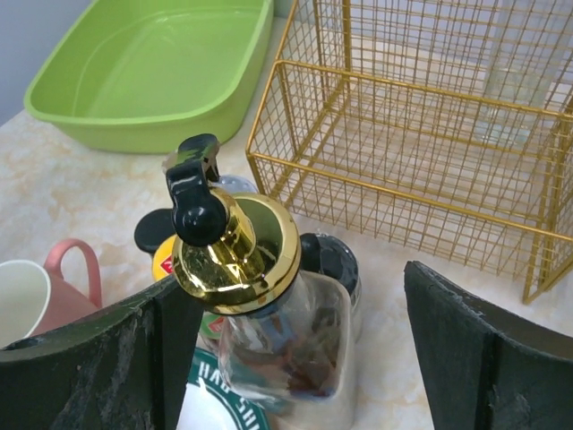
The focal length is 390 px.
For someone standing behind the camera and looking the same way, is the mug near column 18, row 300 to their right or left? Left
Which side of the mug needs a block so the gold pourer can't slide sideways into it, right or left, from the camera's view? Right
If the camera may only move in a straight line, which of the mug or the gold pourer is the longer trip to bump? The mug
